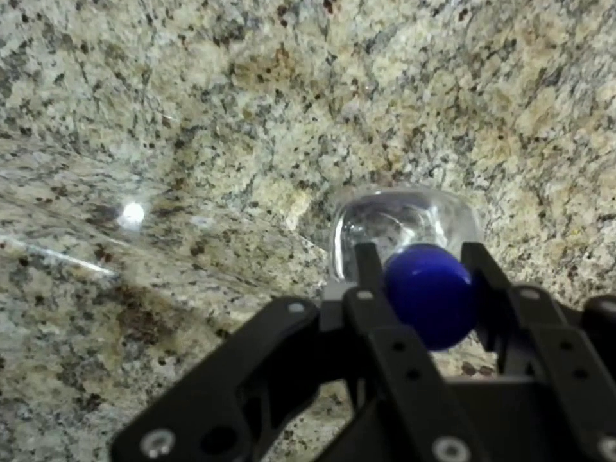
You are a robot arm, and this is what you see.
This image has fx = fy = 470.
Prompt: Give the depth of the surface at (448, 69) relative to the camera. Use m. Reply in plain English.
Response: 0.275 m from the camera.

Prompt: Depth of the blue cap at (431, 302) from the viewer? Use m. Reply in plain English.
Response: 0.140 m or so.

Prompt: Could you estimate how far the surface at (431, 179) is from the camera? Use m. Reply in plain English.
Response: That's 0.307 m.

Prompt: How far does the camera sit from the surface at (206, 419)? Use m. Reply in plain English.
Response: Estimated at 0.085 m.

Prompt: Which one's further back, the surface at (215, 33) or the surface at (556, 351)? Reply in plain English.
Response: My answer is the surface at (215, 33).

